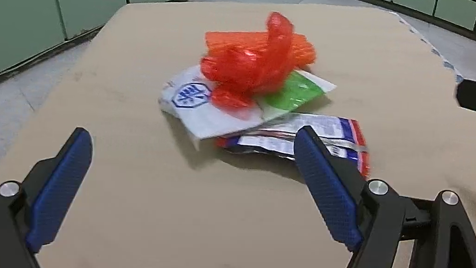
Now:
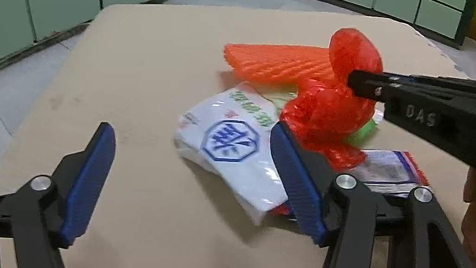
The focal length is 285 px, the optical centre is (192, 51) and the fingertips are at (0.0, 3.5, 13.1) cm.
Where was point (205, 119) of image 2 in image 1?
[178, 83]
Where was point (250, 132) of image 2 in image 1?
[207, 90]
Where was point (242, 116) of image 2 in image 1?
[203, 80]
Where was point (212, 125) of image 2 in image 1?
[182, 85]
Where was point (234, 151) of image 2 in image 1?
[191, 101]
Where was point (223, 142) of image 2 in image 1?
[185, 96]
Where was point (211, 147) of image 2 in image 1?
[177, 99]
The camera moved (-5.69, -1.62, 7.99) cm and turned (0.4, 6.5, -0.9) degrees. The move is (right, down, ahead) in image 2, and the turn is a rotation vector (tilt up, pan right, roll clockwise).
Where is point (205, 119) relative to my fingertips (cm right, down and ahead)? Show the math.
In image 1: (178, 83)
Lens distortion: small
Corrected for the turn = (178, 83) rotated by (-0.4, -6.5, 0.9) degrees = (145, 85)
Parallax in x = 145 - 205 = -60 px
Pixels from centre = 145 - 192 = -47 px
Depth = (focal length · move right - pixels from centre · move ahead) / parallax = (285 · (-5.69) - (-47) · 7.99) / (-60) = (-1621.65 - (-375.53)) / (-60) = -1246.12 / (-60) = 20.8 cm
Right of the camera ≈ 0.9 cm
Down from the camera ≈ 5.1 cm
Offset = (right, down, depth) - fingertips = (0.9, 5.1, 20.8) - (0.0, 3.5, 13.1) = (0.9, 1.6, 7.7) cm
Between the fingers? no
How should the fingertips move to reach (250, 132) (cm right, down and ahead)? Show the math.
In image 1: (207, 90)
Lens distortion: small
Corrected for the turn = (207, 90) rotated by (-0.4, -6.5, 0.9) degrees = (174, 92)
Parallax in x = 174 - 250 = -76 px
Pixels from centre = 174 - 192 = -18 px
Depth = (focal length · move right - pixels from centre · move ahead) / parallax = (285 · (-5.69) - (-18) · 7.99) / (-76) = (-1621.65 - (-143.82)) / (-76) = -1477.83 / (-76) = 19.4 cm
Right of the camera ≈ 4.2 cm
Down from the camera ≈ 5.8 cm
Offset = (right, down, depth) - fingertips = (4.2, 5.8, 19.4) - (0.0, 3.5, 13.1) = (4.2, 2.3, 6.3) cm
Between the fingers? no
